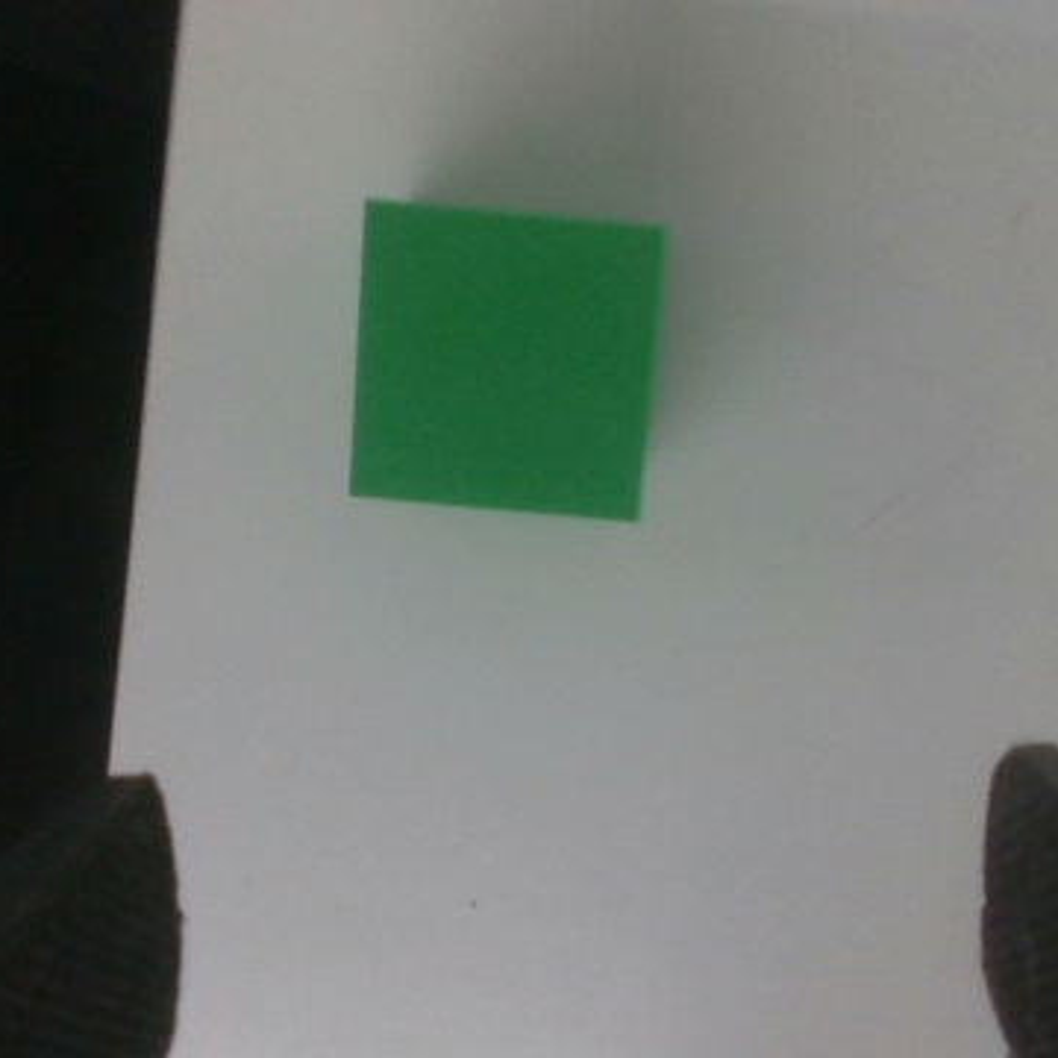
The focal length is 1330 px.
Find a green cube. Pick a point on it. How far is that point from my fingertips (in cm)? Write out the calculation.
Where the fingertips would meet: at (602, 855), depth ≈ 11.9 cm
Green cube: at (509, 298), depth ≈ 20.3 cm
Forward = object depth - fingertip depth = 20.3 - 11.9 = 8.4 cm
Right of the fingertips ≈ -1.2 cm
Down from the fingertips ≈ -6.5 cm
Total distance = sqrt(forward^2 + right^2 + down^2) = sqrt(8.4^2 + (-1.2)^2 + (-6.5)^2) = 10.7 cm
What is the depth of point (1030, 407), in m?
0.265
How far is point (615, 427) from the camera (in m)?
0.210
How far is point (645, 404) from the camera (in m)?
0.209
